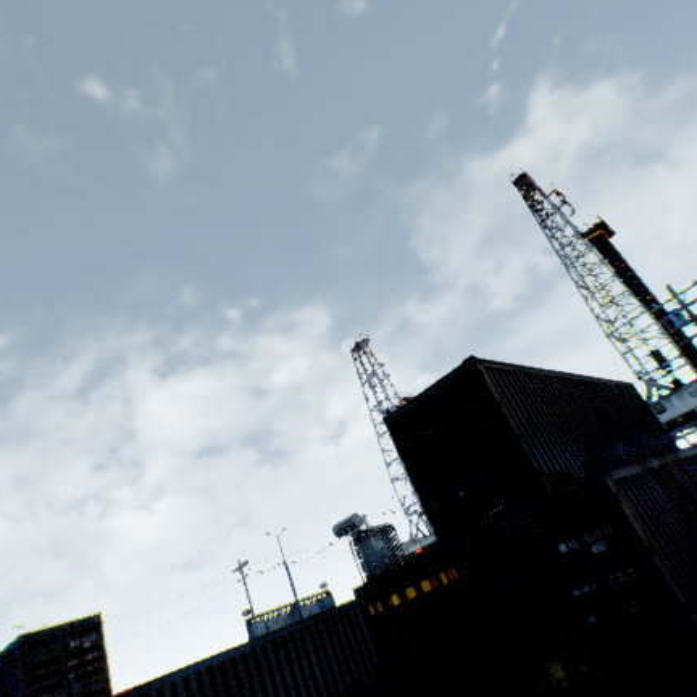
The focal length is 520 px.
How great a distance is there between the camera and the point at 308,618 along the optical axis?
1363cm

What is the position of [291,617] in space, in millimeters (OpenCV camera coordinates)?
(-5768, 26641, 51207)

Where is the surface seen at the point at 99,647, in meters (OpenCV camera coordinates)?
(-8.70, 10.43, 17.86)

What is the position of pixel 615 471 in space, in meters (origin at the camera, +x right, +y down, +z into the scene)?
(3.97, 1.85, 7.80)

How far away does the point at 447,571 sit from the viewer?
871 cm

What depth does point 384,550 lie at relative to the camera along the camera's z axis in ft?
98.3

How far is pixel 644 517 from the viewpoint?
7543 millimetres

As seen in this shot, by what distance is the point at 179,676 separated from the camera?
10.8 meters

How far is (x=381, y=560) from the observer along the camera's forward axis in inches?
1155

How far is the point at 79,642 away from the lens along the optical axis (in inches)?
691

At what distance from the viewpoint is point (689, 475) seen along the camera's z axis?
10.9 metres

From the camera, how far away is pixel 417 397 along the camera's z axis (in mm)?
11292
